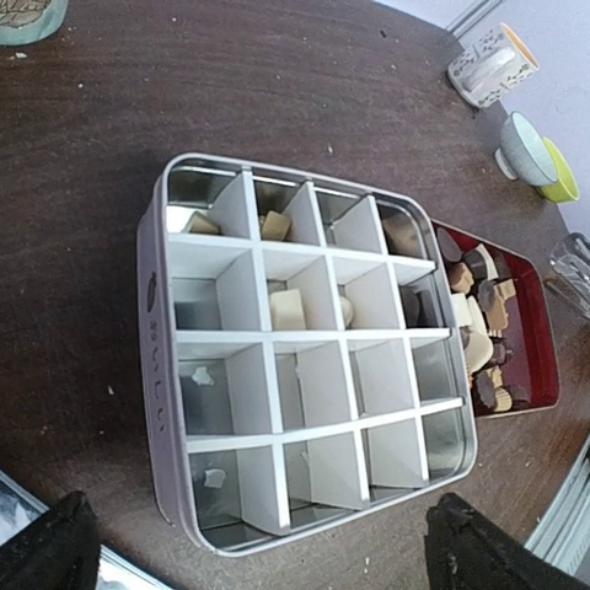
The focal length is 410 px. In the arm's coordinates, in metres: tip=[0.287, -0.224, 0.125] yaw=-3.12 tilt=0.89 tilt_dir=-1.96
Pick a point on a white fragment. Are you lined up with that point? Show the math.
White fragment: at (214, 476)
Where the gripper would land, going straight down: (189, 497)
Error right in the image ≈ 0.027 m
Error up in the image ≈ 0.006 m
Image right, in the arm's axes = (cos(yaw), sin(yaw)) = (cos(-3.12), sin(-3.12)) = (-1.000, -0.022)
Image up, in the arm's axes = (-sin(yaw), cos(yaw)) = (0.022, -1.000)
Move = error right × image right + error up × image up = 0.027 × (-1.000, -0.022) + 0.006 × (0.022, -1.000) = (-0.027, -0.007) m
Goal = tip + move = (0.287, -0.224) + (-0.027, -0.007) = (0.260, -0.231) m
Length of the move = √((-0.027)² + (-0.007)²) = 0.028 m
Lined up (within 0.02 m)? 0.028 ≥ 0.02, so no
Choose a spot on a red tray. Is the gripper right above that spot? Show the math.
Red tray: at (531, 369)
Where the gripper would land, going straight down: (189, 497)
Error right in the image ≈ 0.379 m
Error up in the image ≈ 0.092 m
Image right, in the arm's axes = (cos(yaw), sin(yaw)) = (cos(-3.12), sin(-3.12)) = (-1.000, -0.022)
Image up, in the arm's axes = (-sin(yaw), cos(yaw)) = (0.022, -1.000)
Move = error right × image right + error up × image up = 0.379 × (-1.000, -0.022) + 0.092 × (0.022, -1.000) = (-0.377, -0.100) m
Goal = tip + move = (0.287, -0.224) + (-0.377, -0.100) = (-0.090, -0.324) m
Length of the move = √((-0.377)² + (-0.100)²) = 0.390 m
Lined up (within 0.02 m)? 0.390 ≥ 0.02, so no
